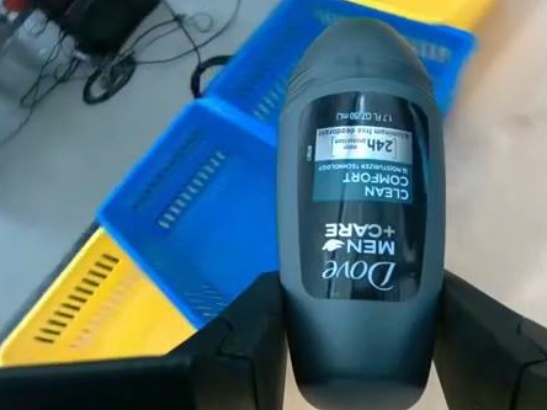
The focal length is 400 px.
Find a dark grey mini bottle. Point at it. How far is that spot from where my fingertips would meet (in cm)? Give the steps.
Where the fingertips would meet: at (357, 281), depth ≈ 11.0 cm
Dark grey mini bottle: at (355, 202), depth ≈ 8.7 cm
Forward = object depth - fingertip depth = 8.7 - 11.0 = -2.3 cm
Right of the fingertips ≈ -0.3 cm
Down from the fingertips ≈ -2.1 cm
Straight-line distance = sqrt(forward^2 + right^2 + down^2) = sqrt((-2.3)^2 + (-0.3)^2 + (-2.1)^2) = 3.1 cm
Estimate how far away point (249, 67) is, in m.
0.298
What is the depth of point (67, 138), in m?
1.931
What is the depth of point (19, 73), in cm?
238.0
